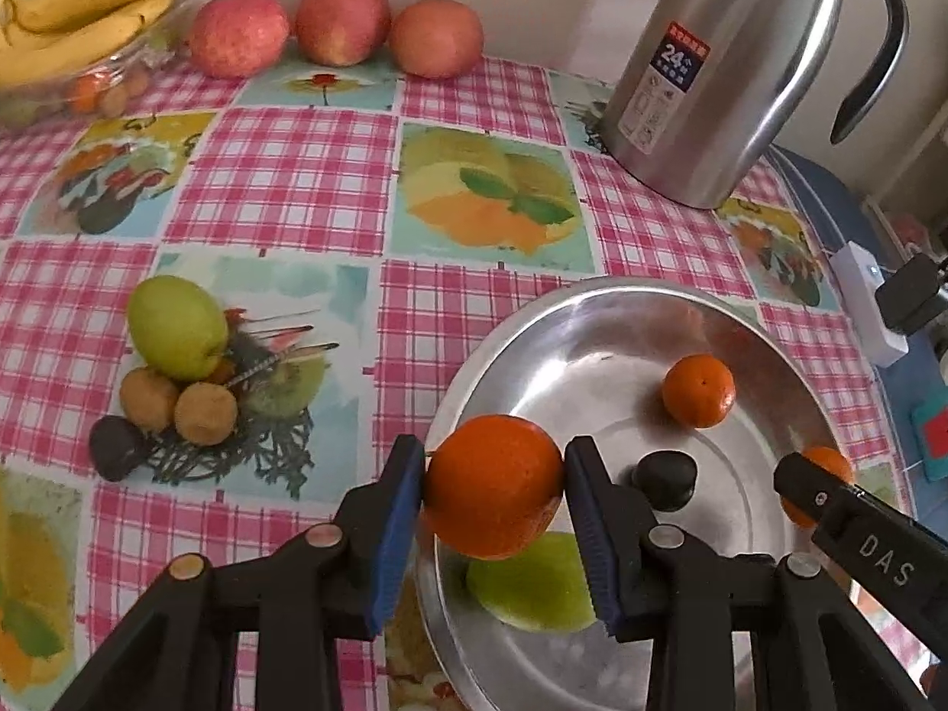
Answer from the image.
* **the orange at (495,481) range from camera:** 4 in
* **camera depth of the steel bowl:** 9 in
